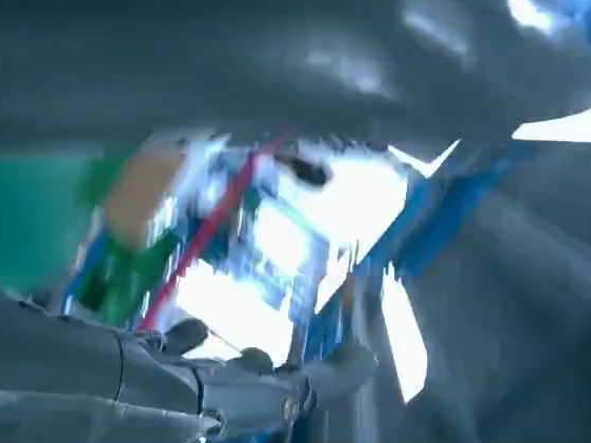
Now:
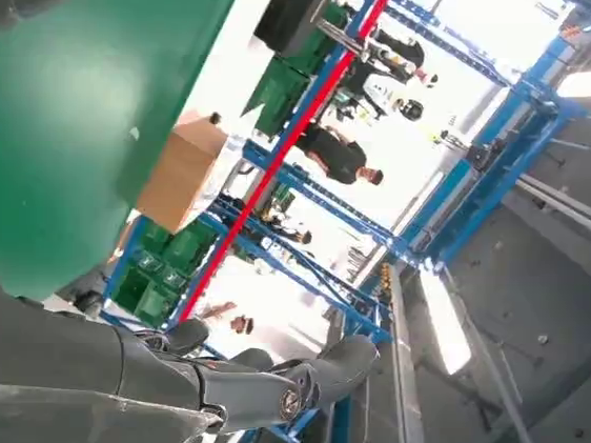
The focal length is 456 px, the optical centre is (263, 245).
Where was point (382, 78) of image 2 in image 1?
hidden
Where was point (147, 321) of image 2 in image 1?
hidden
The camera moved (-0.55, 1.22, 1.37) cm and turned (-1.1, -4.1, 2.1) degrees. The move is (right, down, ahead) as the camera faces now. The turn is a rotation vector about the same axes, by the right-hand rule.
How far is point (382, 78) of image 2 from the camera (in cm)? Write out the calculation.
In image 1: hidden, so can't triangulate
Depth by eye: about 389.7 cm
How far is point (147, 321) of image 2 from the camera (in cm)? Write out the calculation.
In image 1: hidden, so can't triangulate
Depth by eye: about 333.1 cm
